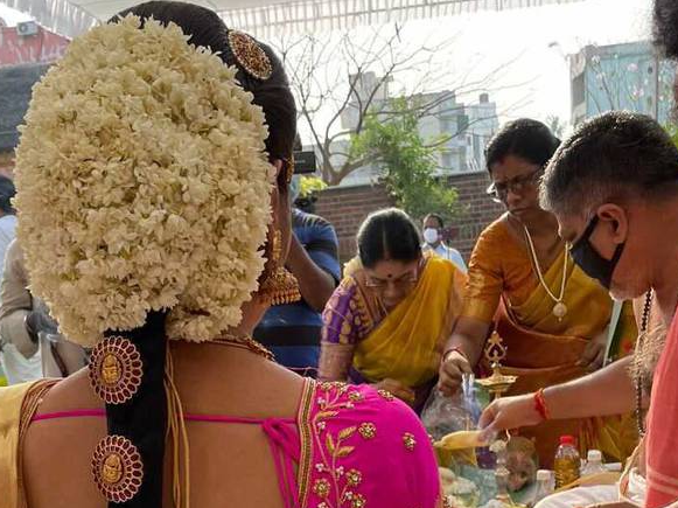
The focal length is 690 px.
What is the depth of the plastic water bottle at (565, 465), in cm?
217.8
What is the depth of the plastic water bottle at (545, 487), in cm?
211.1
